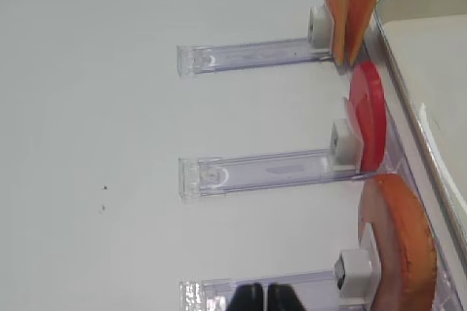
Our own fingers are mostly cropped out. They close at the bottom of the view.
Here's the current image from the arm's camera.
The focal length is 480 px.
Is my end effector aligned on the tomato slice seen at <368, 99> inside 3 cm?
nope

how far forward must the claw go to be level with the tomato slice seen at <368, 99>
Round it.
Approx. 9 in.

